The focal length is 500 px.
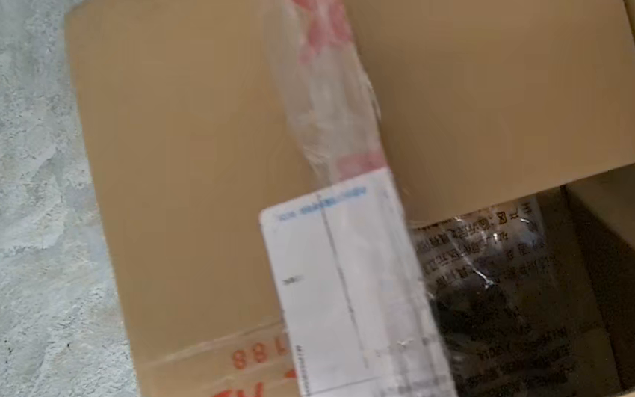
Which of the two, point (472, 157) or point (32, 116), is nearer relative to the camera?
point (472, 157)

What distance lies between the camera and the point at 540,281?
0.911 ft

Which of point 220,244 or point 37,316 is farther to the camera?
point 37,316

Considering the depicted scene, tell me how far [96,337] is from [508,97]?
26.9cm

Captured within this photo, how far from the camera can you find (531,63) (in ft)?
0.539

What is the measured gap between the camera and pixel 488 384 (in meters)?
0.273

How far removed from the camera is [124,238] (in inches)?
7.47

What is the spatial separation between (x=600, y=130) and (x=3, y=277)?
13.17 inches

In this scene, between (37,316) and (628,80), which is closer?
(628,80)

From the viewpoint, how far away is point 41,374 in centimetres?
31.9

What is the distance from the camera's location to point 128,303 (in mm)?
186

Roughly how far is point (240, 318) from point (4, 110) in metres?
0.255

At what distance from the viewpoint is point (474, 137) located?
0.162 meters

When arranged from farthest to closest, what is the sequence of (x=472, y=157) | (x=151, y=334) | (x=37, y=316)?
(x=37, y=316) > (x=151, y=334) > (x=472, y=157)

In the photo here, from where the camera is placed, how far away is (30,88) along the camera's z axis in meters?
0.350

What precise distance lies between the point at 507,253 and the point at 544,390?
0.254 ft

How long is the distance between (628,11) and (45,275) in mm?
332

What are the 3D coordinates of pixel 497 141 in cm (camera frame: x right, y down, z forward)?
(6.0, -1.7, 16.1)

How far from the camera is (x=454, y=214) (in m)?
0.158

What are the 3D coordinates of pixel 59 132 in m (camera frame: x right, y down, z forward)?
(-0.153, -0.036, 0.343)

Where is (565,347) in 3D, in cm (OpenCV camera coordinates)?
(14.6, 8.2, 27.0)

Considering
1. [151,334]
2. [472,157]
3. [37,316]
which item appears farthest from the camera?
[37,316]

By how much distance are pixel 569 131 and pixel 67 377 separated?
0.987 ft
